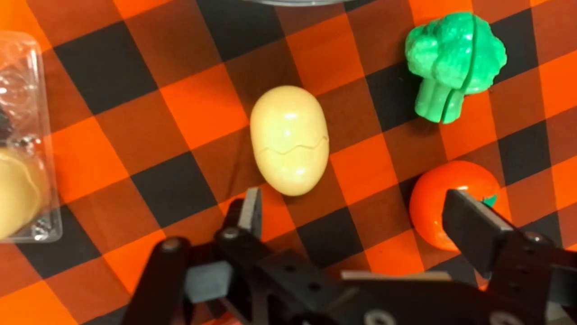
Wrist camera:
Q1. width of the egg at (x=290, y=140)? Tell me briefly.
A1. It's about 42 millimetres across.

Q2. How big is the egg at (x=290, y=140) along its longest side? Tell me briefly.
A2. Roughly 61 millimetres.

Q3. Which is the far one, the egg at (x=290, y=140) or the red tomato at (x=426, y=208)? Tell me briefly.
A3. The farther one is the red tomato.

